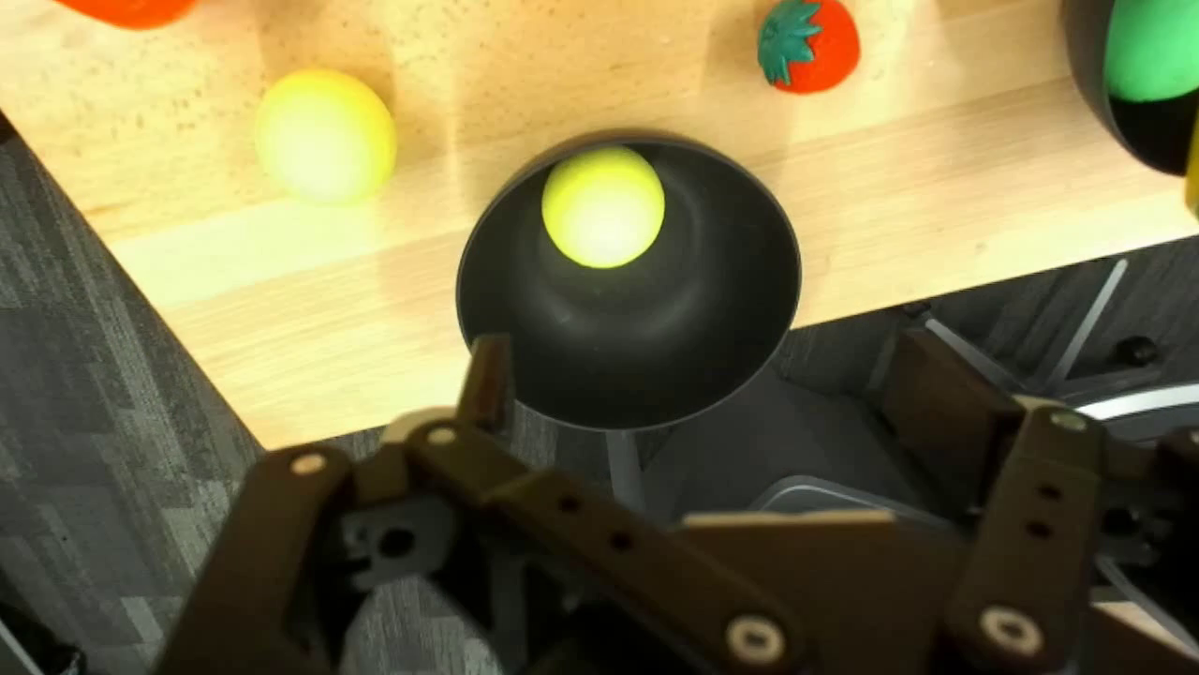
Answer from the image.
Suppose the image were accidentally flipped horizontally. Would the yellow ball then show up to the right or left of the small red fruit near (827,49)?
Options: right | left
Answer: right
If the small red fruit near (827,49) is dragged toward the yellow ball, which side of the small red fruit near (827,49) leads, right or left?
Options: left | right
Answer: left
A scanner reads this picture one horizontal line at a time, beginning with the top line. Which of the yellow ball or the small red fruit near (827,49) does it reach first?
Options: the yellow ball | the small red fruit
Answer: the small red fruit
